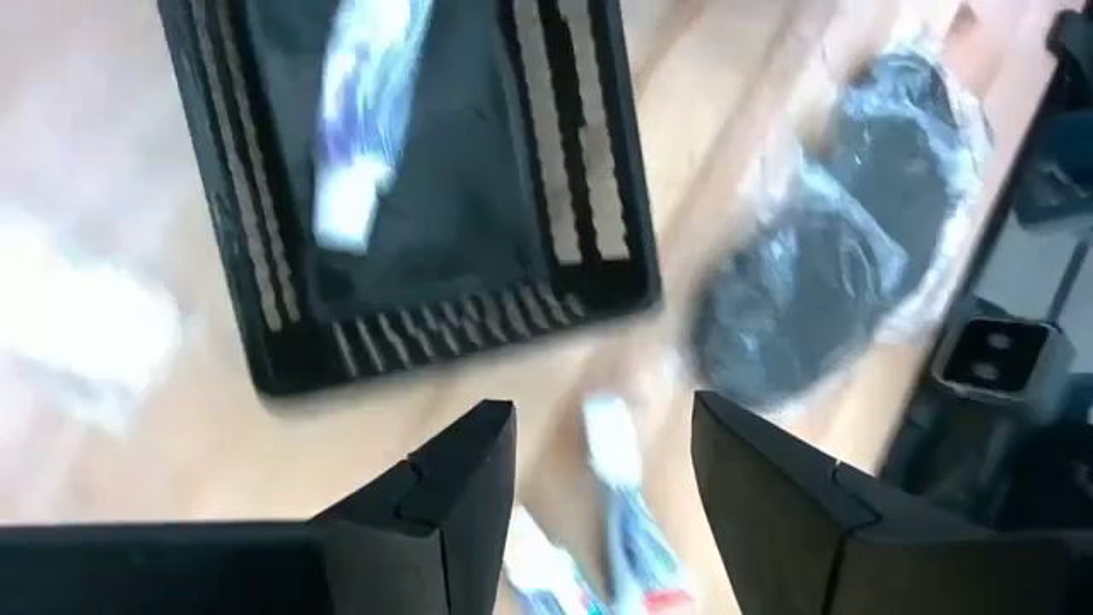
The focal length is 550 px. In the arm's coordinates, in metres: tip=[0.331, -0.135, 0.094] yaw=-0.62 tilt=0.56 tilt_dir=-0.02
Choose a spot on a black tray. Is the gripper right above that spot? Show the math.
Black tray: at (393, 342)
Where the gripper would land: (490, 369)
Offset right in the image ≈ -0.025 m
Offset up in the image ≈ 0.007 m
Image right, in the arm's axes = (cos(yaw), sin(yaw)) = (cos(-0.62), sin(-0.62)) = (0.814, -0.581)
Image up, in the arm's axes = (-sin(yaw), cos(yaw)) = (0.581, 0.814)
Move = offset right × image right + offset up × image up = -0.025 × (0.814, -0.581) + 0.007 × (0.581, 0.814) = (-0.016, 0.020) m
Target = tip + move = (0.331, -0.135) + (-0.016, 0.020) = (0.315, -0.115) m
Length of the move = √((-0.016)² + 0.020²) = 0.026 m
Lined up (within 0.02 m)? 0.026 ≥ 0.02, so no
